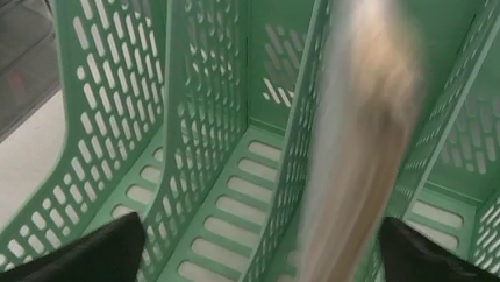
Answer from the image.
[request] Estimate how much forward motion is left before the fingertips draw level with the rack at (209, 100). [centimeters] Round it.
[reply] 18 centimeters
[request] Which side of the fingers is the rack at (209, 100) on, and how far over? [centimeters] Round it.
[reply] 5 centimeters left
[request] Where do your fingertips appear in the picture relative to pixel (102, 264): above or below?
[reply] above
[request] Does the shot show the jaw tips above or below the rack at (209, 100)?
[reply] below
